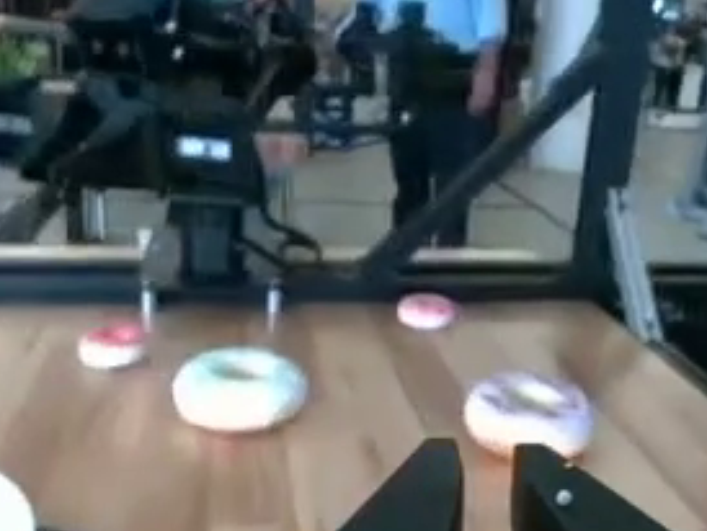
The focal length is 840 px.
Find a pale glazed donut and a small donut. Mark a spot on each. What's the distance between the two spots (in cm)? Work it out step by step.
Pale glazed donut: pixel (238, 385), depth ≈ 52.1 cm
Small donut: pixel (117, 344), depth ≈ 61.2 cm
Offset across the image ≈ 11.3 cm
Depth offset = 61.2 − 52.1 = 9.1 cm
Distance = √(offset across the image² + depth offset²) = √(11.3² + 9.1²) = 14.5 cm
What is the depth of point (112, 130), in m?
0.523
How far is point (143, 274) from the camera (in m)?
0.726
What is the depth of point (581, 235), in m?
0.806
